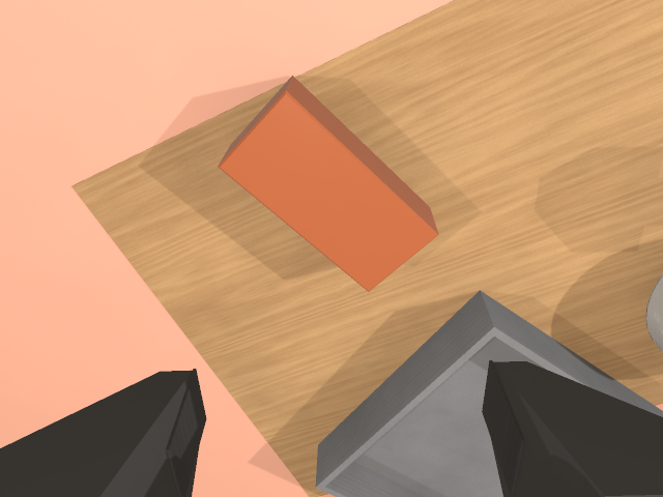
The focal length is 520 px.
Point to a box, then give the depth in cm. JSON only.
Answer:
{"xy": [328, 186], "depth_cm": 20.3}

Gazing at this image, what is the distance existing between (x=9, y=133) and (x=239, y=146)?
11.0cm

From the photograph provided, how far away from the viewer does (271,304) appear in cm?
26.7

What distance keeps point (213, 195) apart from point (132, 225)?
4.4cm

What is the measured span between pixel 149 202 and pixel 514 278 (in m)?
0.179

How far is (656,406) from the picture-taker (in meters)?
0.297

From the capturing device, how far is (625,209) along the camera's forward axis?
9.27 inches

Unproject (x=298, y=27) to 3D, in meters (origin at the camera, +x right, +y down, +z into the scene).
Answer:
(-0.013, -0.086, 0.201)

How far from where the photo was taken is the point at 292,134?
0.193 metres

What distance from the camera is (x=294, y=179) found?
202 mm

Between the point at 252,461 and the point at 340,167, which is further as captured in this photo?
the point at 252,461

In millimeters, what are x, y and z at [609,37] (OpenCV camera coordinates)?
(107, -81, 200)

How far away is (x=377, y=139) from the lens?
8.74 inches

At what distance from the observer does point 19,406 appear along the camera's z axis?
310 mm

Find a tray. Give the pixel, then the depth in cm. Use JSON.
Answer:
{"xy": [449, 416], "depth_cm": 30.0}

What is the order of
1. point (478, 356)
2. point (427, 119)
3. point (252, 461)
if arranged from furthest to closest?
point (252, 461) > point (478, 356) > point (427, 119)

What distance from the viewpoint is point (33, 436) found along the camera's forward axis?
0.268 ft

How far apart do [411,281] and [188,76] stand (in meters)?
0.139

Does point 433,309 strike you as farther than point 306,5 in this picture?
Yes
